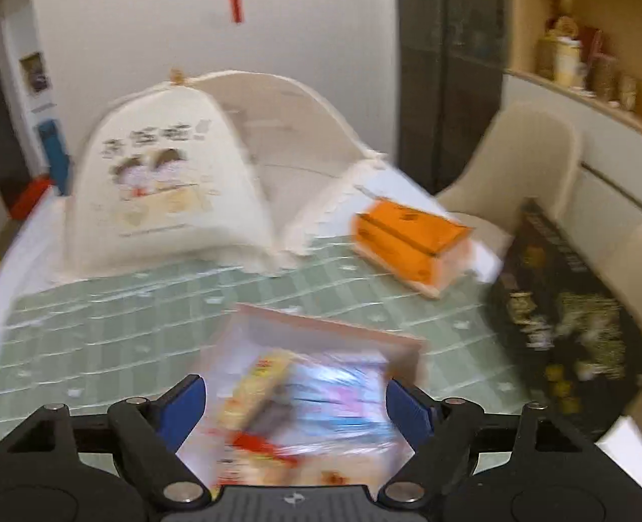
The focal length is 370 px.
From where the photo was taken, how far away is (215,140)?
536mm

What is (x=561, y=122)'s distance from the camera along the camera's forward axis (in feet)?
3.05

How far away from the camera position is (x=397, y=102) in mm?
1975

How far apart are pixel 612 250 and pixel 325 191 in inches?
34.89

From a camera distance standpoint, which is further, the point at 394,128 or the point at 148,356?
the point at 394,128

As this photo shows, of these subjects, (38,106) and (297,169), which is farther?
(38,106)

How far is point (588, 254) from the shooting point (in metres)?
0.98

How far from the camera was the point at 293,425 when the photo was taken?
12.29 inches

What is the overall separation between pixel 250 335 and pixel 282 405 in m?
0.09

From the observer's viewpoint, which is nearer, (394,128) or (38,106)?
(394,128)

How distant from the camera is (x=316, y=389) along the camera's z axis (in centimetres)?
34.3

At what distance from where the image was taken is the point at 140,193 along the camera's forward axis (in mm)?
530

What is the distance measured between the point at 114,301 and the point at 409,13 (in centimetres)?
188.9

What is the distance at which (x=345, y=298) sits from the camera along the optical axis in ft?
1.59

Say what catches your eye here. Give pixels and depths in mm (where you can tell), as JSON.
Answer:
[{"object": "orange tissue pack", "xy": [410, 235], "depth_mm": 471}, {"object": "black printed box", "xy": [561, 306], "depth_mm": 310}, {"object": "cream mesh food cover", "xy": [158, 185]}, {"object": "pink box", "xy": [330, 336], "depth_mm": 369}]

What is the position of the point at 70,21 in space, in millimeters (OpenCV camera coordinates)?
(-1201, -1236, 1266)

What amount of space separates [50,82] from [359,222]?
6.250 ft

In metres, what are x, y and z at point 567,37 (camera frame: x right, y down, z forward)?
(0.846, -0.775, 0.897)
